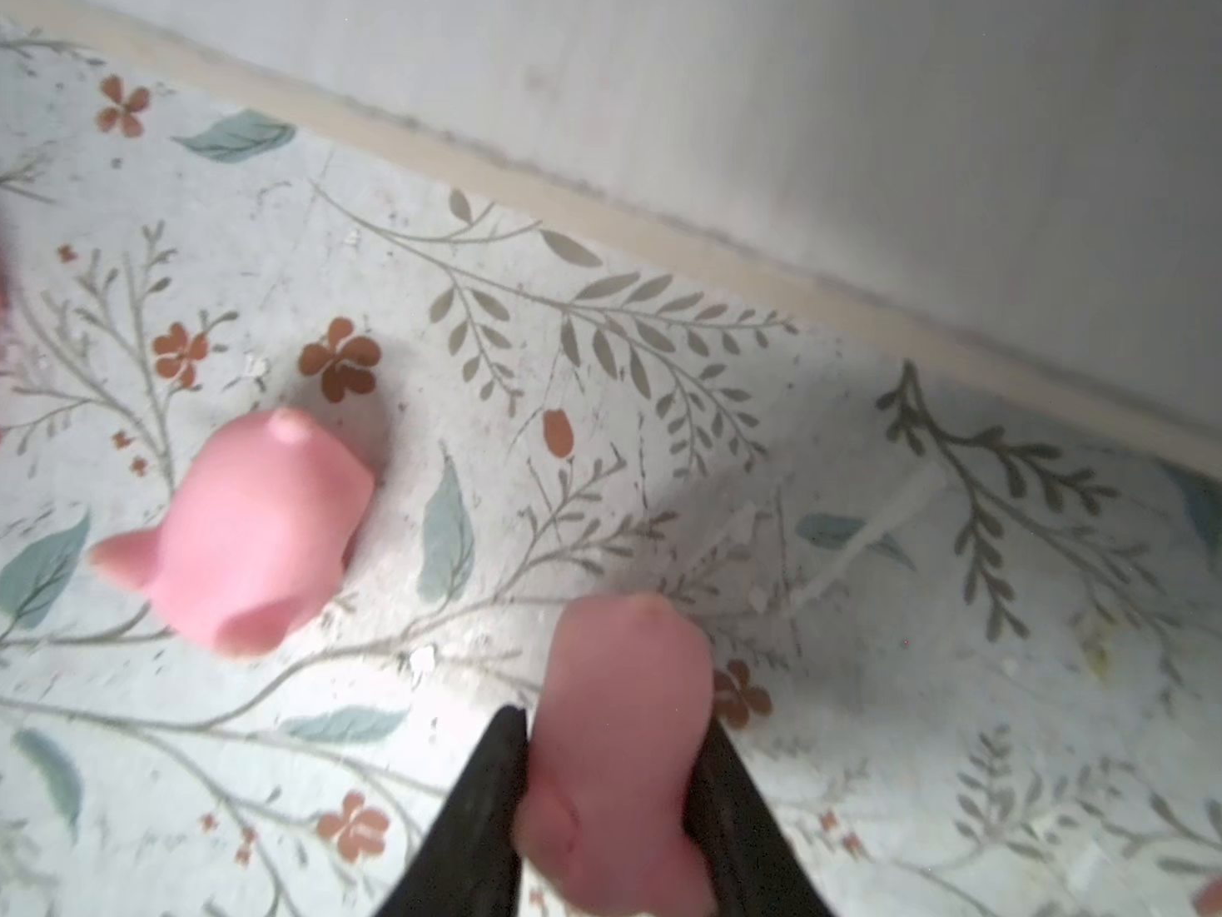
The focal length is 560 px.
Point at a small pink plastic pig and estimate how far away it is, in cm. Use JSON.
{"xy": [239, 567], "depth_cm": 9.6}
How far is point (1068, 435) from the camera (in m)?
0.108
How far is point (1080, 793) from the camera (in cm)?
11.2
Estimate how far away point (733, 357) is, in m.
0.112
